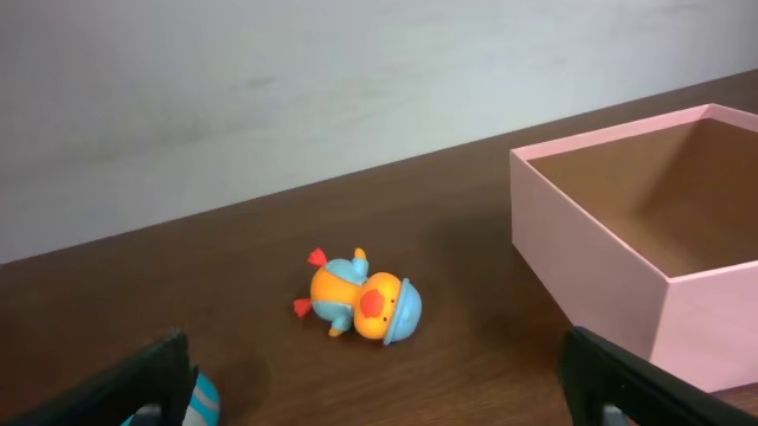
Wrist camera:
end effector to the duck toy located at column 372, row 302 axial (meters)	0.162
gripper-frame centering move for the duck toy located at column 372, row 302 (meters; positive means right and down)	-0.006, 0.116
